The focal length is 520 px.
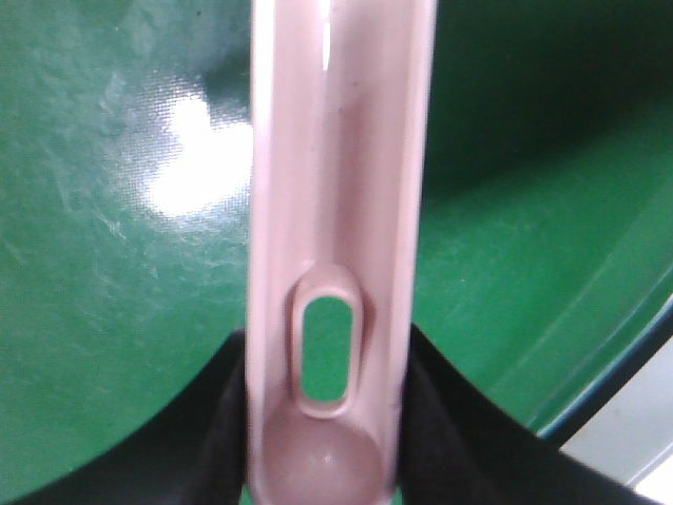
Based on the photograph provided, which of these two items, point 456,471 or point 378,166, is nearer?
point 456,471

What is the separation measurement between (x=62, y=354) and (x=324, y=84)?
16.9cm

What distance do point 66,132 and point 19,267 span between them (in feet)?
0.199

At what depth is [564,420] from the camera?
221 mm

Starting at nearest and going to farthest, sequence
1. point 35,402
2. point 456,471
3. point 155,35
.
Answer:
point 456,471
point 155,35
point 35,402

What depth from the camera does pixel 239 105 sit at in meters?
0.164

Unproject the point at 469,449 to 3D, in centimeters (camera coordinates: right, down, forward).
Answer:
(1.8, 2.7, 7.3)

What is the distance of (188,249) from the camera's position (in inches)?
7.47

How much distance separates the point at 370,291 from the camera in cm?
11.3

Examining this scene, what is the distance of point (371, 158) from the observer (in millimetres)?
112

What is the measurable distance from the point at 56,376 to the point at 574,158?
0.717 ft

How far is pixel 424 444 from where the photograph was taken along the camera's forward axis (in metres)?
0.073

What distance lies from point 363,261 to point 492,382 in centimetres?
12.7

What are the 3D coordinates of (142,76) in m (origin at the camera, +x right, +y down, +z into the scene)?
(-0.060, -0.055, 0.159)

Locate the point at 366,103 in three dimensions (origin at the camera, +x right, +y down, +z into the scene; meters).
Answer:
(0.007, -0.033, 0.112)

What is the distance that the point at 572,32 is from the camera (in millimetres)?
153

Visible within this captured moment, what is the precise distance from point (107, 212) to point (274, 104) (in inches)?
4.34

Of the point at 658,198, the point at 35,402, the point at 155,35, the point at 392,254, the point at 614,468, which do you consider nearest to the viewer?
the point at 392,254

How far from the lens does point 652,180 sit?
0.564 ft

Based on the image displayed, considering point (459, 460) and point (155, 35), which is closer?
point (459, 460)

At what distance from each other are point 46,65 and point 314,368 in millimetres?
149

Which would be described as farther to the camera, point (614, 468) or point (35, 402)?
point (35, 402)

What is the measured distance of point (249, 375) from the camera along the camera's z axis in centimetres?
10.1
